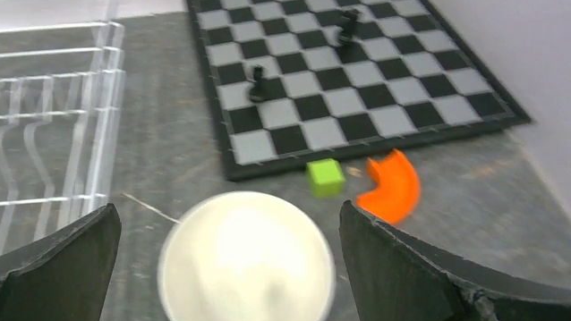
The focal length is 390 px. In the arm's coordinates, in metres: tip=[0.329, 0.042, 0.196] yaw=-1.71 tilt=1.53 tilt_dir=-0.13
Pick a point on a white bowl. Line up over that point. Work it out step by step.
White bowl: at (246, 266)
Spot straight below the gripper: (239, 315)
Gap right in the image ≈ 0.004 m
Gap up in the image ≈ 0.040 m
Image right, in the arm's axes = (cos(yaw), sin(yaw)) = (cos(-1.71), sin(-1.71)) = (-0.139, -0.990)
Image up, in the arm's axes = (-sin(yaw), cos(yaw)) = (0.990, -0.139)
Move = gap right × image right + gap up × image up = 0.004 × (-0.139, -0.990) + 0.040 × (0.990, -0.139) = (0.039, -0.010) m
Goal = tip + move = (0.329, 0.042) + (0.039, -0.010) = (0.368, 0.032) m
Distance to move = √(0.039² + (-0.010)²) = 0.040 m
Lined up to begin with (within 0.02 m)? 0.040 ≥ 0.02, so no
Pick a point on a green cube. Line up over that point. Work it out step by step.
Green cube: at (325, 172)
Spot straight below the gripper: (239, 315)
Gap right in the image ≈ 0.077 m
Gap up in the image ≈ 0.132 m
Image right, in the arm's axes = (cos(yaw), sin(yaw)) = (cos(-1.71), sin(-1.71)) = (-0.139, -0.990)
Image up, in the arm's axes = (-sin(yaw), cos(yaw)) = (0.990, -0.139)
Move = gap right × image right + gap up × image up = 0.077 × (-0.139, -0.990) + 0.132 × (0.990, -0.139) = (0.120, -0.095) m
Goal = tip + move = (0.329, 0.042) + (0.120, -0.095) = (0.449, -0.053) m
Distance to move = √(0.120² + (-0.095)²) = 0.153 m
Lined up to begin with (within 0.02 m)? 0.153 ≥ 0.02, so no
